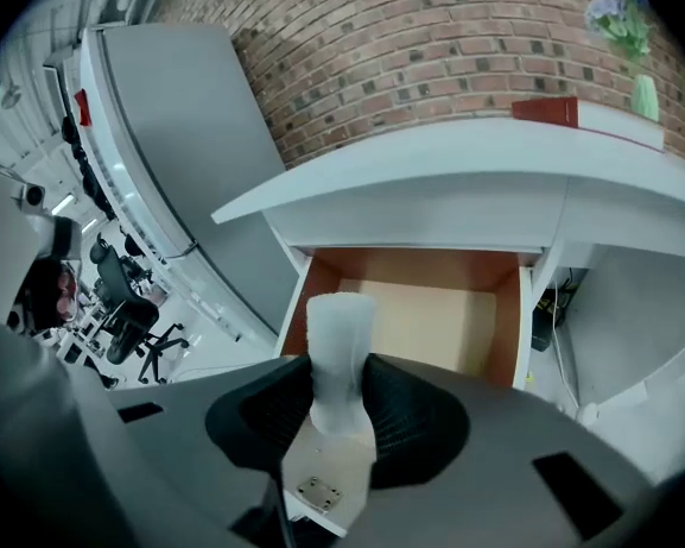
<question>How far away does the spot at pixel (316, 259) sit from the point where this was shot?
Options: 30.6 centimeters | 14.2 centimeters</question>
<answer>30.6 centimeters</answer>
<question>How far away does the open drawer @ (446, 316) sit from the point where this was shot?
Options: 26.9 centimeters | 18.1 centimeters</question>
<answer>26.9 centimeters</answer>
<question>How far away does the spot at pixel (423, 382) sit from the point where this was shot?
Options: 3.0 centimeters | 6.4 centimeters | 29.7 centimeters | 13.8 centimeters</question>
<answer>6.4 centimeters</answer>
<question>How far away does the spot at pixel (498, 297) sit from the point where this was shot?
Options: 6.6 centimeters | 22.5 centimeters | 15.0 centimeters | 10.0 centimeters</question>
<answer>22.5 centimeters</answer>
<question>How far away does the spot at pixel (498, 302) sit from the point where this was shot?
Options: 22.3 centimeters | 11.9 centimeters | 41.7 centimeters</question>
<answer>22.3 centimeters</answer>
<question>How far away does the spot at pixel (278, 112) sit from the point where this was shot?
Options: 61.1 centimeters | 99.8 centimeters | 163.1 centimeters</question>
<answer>61.1 centimeters</answer>
